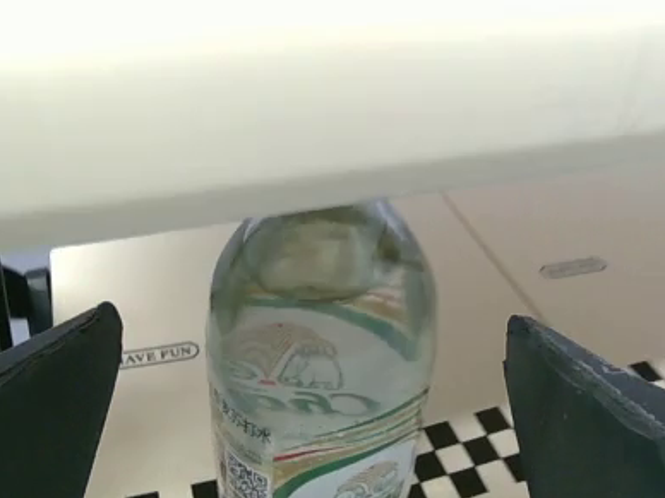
Input: What is the distance between the camera and the spot at (38, 488), in cm? Tell me briefly.
Output: Roughly 11.0 cm.
Input: please estimate depth for the spot at (516, 96)
[cm] Tell me briefly.
Output: It's 9.3 cm away.
Input: Give the depth of the spot at (460, 279) relative to the camera. [cm] Tell me briefly.
Output: About 35.8 cm from the camera.
